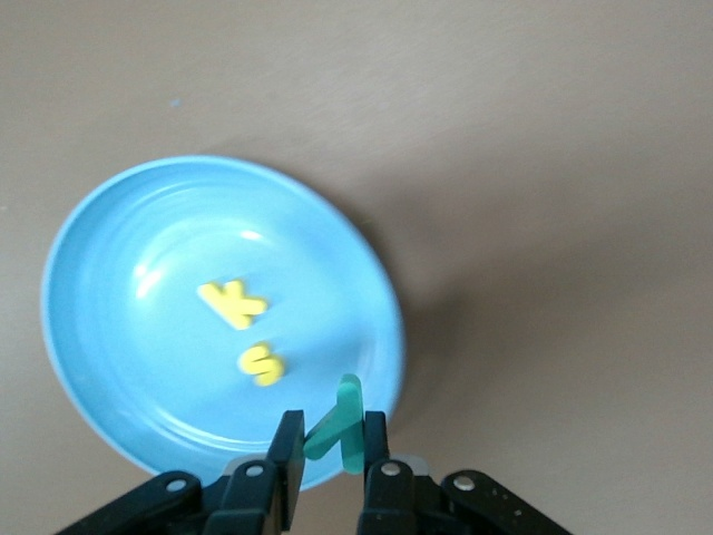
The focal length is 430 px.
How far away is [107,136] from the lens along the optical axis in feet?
0.759

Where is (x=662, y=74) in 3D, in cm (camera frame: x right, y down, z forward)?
(14.0, -9.1, 19.8)

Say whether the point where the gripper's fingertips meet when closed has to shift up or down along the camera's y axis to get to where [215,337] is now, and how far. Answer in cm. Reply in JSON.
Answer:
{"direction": "up", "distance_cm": 2.5}

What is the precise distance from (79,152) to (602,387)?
12.51 inches

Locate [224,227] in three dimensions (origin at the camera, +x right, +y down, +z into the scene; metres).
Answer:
(-0.072, -0.024, 0.228)

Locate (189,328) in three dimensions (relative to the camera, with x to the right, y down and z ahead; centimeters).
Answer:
(-9.7, 3.2, 24.7)

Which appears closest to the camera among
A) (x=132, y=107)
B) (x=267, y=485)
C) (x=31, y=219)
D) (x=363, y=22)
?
(x=267, y=485)

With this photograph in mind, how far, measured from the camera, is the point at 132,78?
0.222 m

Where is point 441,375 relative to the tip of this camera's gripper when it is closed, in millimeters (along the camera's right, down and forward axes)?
(57, -3, 83)

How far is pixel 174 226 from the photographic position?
0.757 ft

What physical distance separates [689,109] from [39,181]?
0.339 meters

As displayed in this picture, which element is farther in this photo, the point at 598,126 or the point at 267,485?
the point at 598,126

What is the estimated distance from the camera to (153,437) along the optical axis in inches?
10.24

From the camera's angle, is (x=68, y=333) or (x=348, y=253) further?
(x=68, y=333)

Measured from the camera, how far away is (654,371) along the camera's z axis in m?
0.234

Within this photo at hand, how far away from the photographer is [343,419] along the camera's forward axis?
0.148m

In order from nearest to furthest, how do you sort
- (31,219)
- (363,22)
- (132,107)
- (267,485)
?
(267,485) → (363,22) → (132,107) → (31,219)

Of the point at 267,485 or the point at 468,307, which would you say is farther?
the point at 468,307

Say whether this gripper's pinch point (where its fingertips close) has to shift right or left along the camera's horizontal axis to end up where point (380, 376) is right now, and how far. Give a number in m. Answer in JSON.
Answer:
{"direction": "right", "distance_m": 0.021}

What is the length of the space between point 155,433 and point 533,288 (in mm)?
236

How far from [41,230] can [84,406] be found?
106 millimetres

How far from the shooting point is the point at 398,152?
8.58 inches

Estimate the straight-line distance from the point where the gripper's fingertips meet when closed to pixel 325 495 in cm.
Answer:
14.0

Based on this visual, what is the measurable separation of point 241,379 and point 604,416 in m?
0.210

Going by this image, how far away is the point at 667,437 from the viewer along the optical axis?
0.243 m

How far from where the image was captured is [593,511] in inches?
10.26

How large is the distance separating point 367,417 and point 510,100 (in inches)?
6.32
